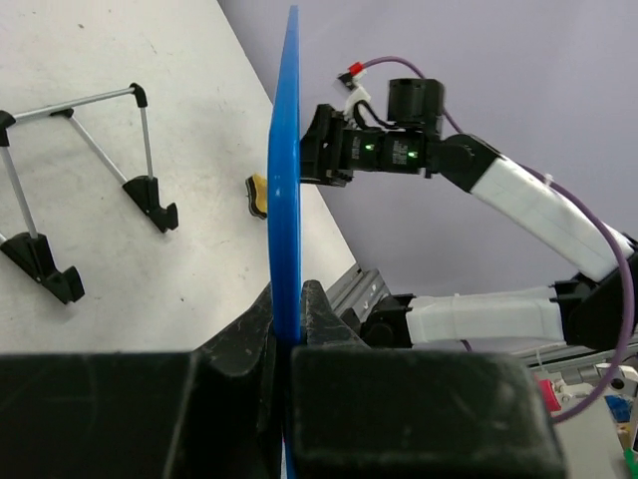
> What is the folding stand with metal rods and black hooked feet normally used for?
Propping up a laptop or tablet
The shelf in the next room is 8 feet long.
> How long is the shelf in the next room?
8 feet
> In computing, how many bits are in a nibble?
Four bits
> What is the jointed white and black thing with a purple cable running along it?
It is a robot arm.
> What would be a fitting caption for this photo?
A gripper holds a thin blue object above a white table, with a robot arm nearby.
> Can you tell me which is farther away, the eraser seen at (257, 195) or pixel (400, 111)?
The eraser seen at (257, 195)
